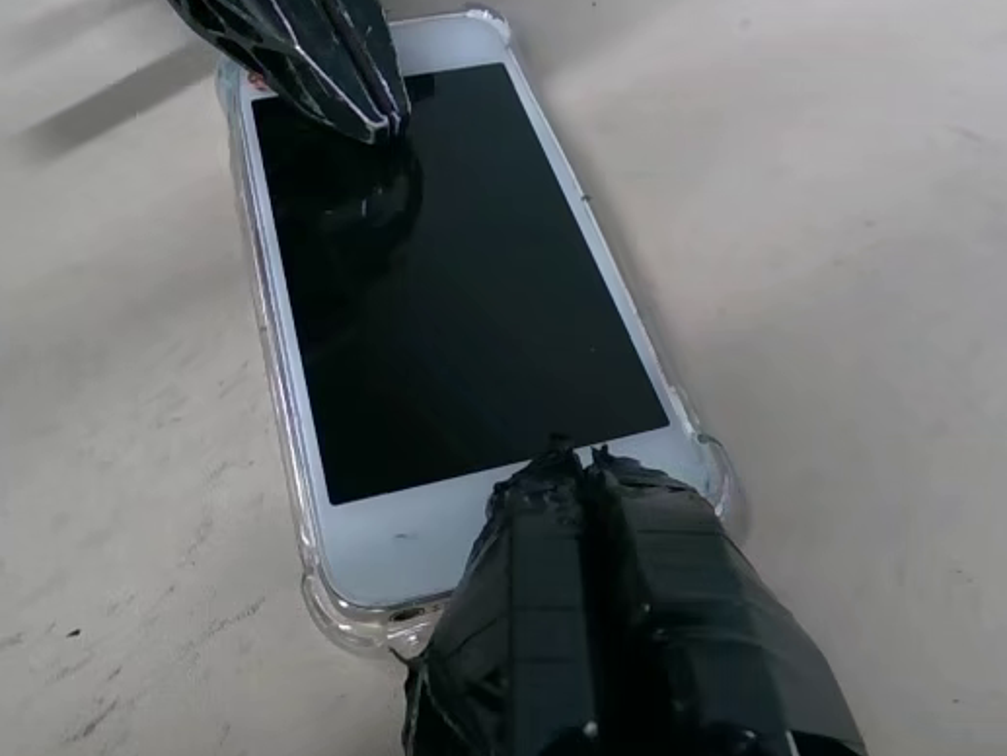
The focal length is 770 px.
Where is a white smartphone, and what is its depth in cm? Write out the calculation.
Position in the image: (462, 240)
Edge pixels: (272, 385), (601, 238)
Size in pixels = sqrt((601 - 272)^2 + (385 - 238)^2) = 360 px
Physical size ≈ 5.7 cm
Distance = focal length * physical size / size in pixels = 770 * 5.7 / 360 = 12.2 cm
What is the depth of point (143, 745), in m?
0.099
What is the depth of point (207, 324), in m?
0.129
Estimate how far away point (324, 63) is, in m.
0.127
